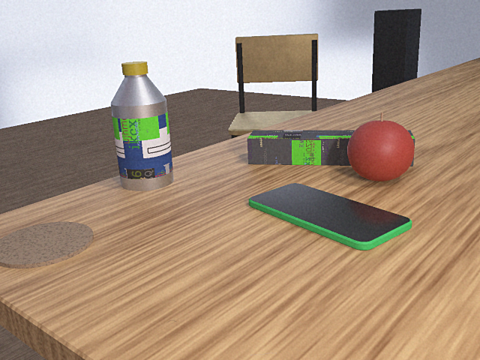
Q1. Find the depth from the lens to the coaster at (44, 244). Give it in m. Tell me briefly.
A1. Maybe 0.465 meters.

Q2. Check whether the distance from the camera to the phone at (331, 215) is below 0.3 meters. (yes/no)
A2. no

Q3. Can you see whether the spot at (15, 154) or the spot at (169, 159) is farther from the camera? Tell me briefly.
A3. The farther one is the spot at (15, 154).

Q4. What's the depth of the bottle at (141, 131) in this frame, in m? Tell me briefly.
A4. Its depth is about 0.583 meters.

